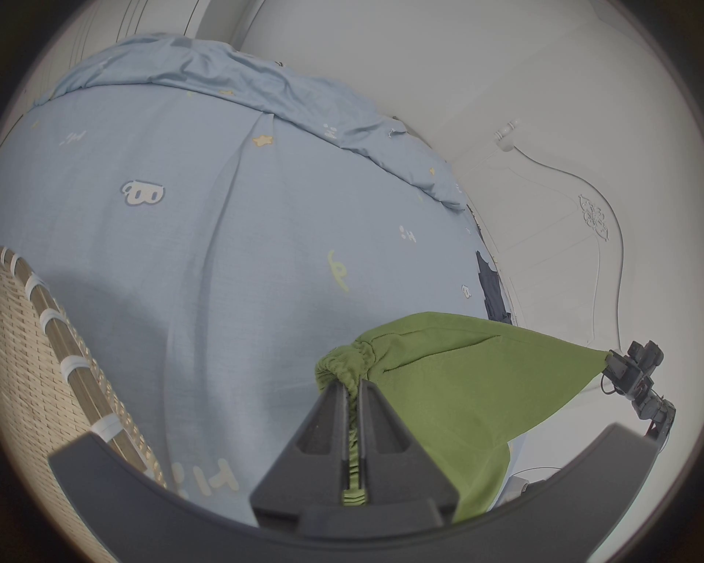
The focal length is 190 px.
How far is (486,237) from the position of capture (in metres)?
0.876

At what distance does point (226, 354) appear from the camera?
12.3cm

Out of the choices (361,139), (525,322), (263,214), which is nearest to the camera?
(263,214)

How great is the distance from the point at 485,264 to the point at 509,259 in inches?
10.66

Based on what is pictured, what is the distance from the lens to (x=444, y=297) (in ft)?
1.150

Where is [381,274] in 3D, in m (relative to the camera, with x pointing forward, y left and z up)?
(0.266, -0.041, 0.010)

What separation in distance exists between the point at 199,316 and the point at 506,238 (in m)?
1.140

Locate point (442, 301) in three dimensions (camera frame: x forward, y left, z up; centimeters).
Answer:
(34.1, -17.2, -3.7)

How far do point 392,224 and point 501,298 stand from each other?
612mm

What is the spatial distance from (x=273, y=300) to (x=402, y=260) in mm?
222

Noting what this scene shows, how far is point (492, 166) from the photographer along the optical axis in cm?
82.9

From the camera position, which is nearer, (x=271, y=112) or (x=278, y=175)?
(x=278, y=175)

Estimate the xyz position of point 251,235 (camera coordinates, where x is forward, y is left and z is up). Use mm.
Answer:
(175, 101, 47)

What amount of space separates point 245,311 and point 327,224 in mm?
151

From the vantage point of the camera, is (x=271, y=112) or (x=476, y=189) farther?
(x=476, y=189)

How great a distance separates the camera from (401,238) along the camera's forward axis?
34.1 centimetres

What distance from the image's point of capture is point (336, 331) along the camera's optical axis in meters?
0.188

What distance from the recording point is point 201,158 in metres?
0.168

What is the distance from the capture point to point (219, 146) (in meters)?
0.188

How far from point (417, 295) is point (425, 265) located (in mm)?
88

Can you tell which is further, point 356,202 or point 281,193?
point 356,202

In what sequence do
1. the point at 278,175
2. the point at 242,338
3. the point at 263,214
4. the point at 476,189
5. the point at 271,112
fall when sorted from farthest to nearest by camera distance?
the point at 476,189 → the point at 271,112 → the point at 278,175 → the point at 263,214 → the point at 242,338

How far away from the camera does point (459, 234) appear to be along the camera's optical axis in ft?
2.012
